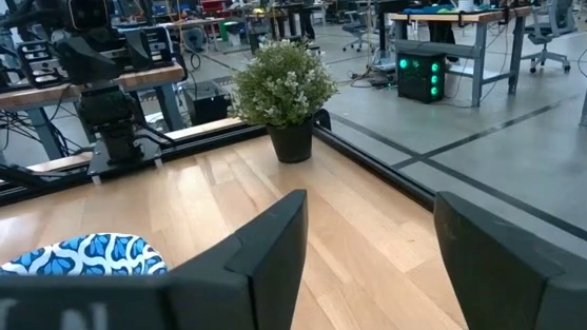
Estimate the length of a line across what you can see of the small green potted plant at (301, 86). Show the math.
Physical size ≈ 14.7 cm
Endpoints: (262, 124), (323, 65)
Size in the image = √((323 − 262)² + (124 − 65)²) = 85 px
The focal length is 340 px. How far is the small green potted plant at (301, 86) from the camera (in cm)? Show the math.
Depth = focal length × physical size ÷ size in the image = 340 × 14.7 ÷ 85 = 58.8 cm
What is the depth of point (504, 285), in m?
0.071
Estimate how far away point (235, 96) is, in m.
0.554
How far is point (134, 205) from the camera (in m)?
0.550
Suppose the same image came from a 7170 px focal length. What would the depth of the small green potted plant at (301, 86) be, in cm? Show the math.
Depth = focal length × physical size ÷ size in the image = 7170 × 14.7 ÷ 85 = 1240.0 cm
